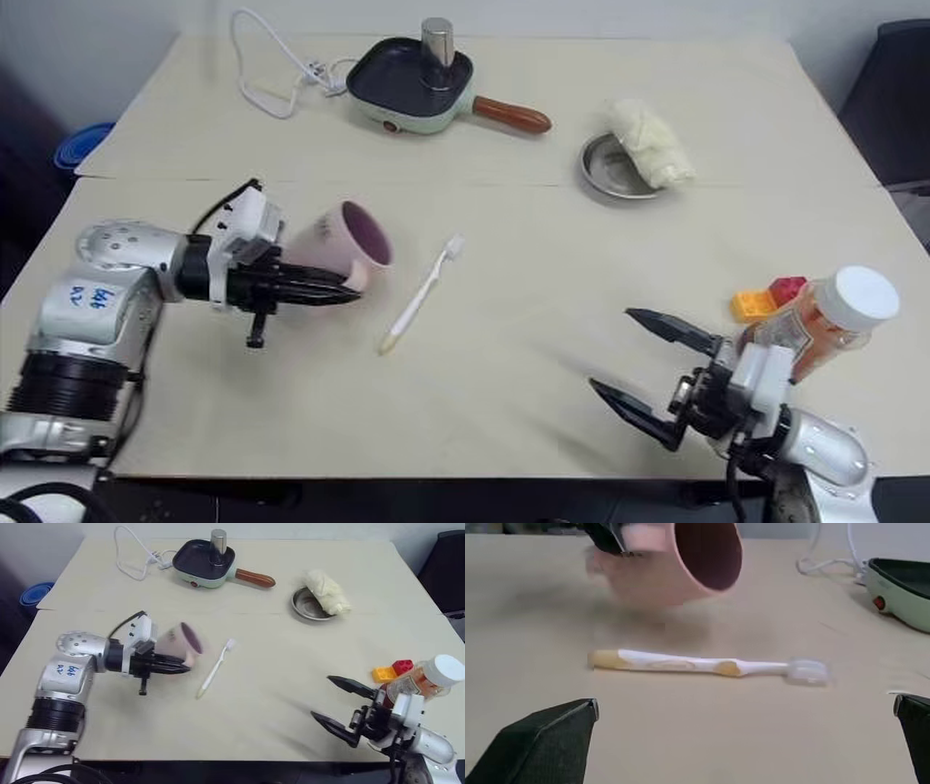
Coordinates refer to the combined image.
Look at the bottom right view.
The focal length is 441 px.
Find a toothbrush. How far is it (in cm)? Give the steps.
Position in the image: (709, 665)
Endpoints: (588, 659), (828, 674)
Size in the image = √((828 - 588)² + (674 - 659)²) = 240 px
Physical size ≈ 18.8 cm
Depth = focal length · physical size / size in the image = 441 · 18.8 / 240 = 34.5 cm
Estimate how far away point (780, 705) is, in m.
0.317
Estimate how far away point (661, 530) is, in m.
0.307
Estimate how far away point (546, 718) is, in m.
0.080
